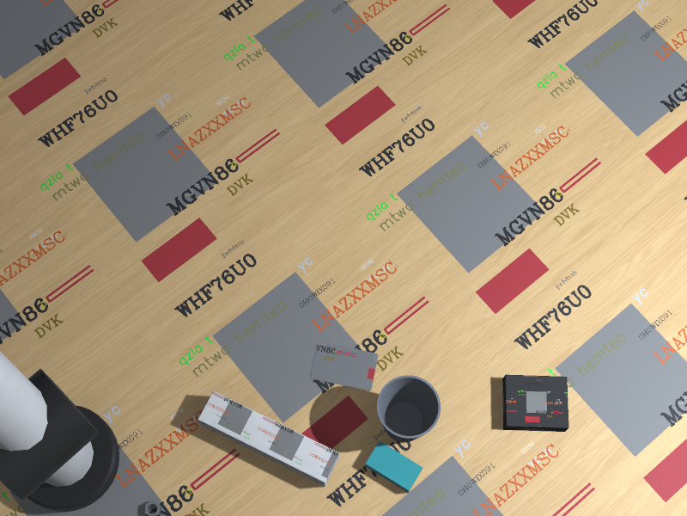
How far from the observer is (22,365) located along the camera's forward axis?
60.58 inches

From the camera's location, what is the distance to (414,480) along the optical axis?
147.1 centimetres

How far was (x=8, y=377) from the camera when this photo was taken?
3.921 ft

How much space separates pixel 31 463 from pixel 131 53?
0.698 meters

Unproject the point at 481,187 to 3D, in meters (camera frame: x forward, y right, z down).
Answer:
(1.635, 0.203, -0.104)

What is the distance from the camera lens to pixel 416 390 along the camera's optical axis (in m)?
1.475

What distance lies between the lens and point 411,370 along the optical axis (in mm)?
1543

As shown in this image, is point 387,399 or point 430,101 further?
point 430,101

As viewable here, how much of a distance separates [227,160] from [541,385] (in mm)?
558

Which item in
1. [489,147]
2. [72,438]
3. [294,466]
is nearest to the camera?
[72,438]

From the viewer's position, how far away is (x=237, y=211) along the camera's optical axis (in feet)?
5.310

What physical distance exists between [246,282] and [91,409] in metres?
0.275

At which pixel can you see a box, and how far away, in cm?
(269, 438), 147.0 cm

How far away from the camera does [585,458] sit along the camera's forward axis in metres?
1.505

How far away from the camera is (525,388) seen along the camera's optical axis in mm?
1508

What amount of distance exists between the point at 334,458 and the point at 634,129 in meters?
0.672

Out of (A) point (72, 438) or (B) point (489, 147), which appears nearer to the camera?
(A) point (72, 438)

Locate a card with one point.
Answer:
(344,365)

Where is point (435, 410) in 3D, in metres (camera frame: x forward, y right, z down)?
(1.439, 0.119, 0.197)
